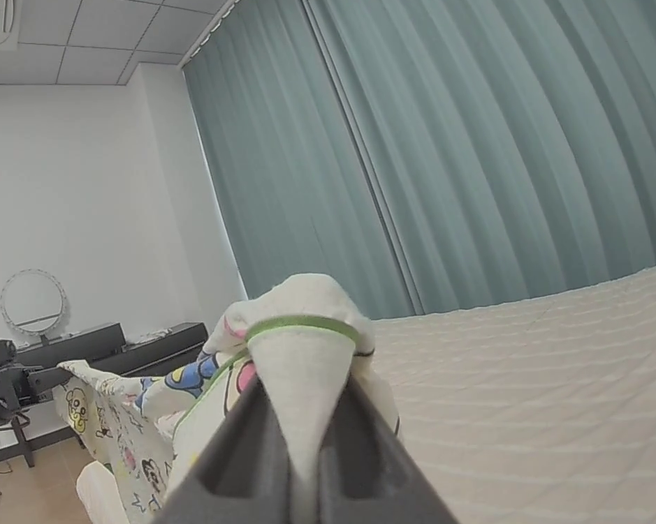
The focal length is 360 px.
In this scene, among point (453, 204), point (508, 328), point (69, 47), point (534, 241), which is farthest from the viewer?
point (69, 47)

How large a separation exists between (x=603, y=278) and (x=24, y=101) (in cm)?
415.9

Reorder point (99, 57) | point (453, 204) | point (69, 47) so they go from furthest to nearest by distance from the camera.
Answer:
point (99, 57)
point (69, 47)
point (453, 204)

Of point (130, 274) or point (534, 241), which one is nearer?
point (534, 241)

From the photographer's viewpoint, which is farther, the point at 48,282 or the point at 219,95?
the point at 219,95

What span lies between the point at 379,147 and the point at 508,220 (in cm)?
79.2

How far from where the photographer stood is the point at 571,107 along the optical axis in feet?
4.279

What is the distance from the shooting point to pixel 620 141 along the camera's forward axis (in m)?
1.230

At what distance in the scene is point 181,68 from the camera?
299.9 cm

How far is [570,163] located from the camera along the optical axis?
139.2cm

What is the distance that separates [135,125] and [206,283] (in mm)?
1630

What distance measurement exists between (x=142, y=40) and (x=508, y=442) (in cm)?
336.9

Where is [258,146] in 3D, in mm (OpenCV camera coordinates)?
(-526, -858, 2597)

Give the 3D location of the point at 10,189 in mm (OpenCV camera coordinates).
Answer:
(-2472, -428, 2162)

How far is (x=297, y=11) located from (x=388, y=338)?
205.2cm

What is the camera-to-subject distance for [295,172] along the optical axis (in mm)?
2428

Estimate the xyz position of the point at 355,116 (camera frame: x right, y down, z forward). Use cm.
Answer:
(17.0, -83.3, 198.8)

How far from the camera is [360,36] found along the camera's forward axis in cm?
179.8

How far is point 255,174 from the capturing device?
268.9cm

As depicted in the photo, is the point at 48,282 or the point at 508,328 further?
the point at 48,282

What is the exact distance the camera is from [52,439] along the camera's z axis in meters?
2.199

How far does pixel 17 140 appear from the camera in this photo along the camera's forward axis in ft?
7.251

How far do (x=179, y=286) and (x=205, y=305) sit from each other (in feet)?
1.069
